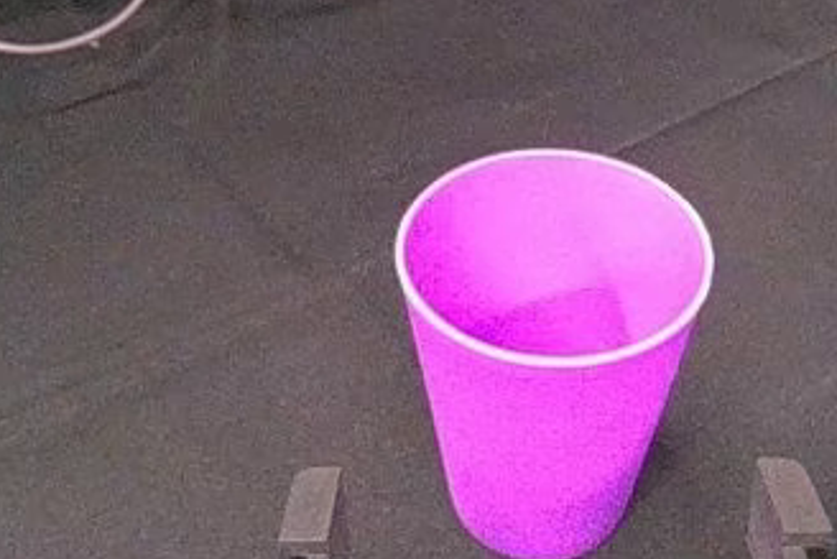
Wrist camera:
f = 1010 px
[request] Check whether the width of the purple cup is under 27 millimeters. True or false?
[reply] False.
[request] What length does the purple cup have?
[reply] ~90 millimeters.
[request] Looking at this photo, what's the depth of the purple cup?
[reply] ~243 millimeters.
